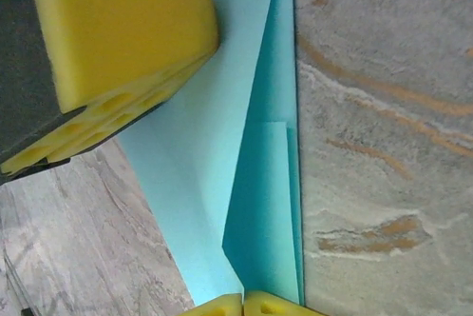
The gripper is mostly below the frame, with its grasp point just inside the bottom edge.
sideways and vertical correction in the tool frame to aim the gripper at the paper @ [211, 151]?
left by 0.9 centimetres, then up by 3.3 centimetres

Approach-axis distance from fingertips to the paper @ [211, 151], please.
2.5 centimetres

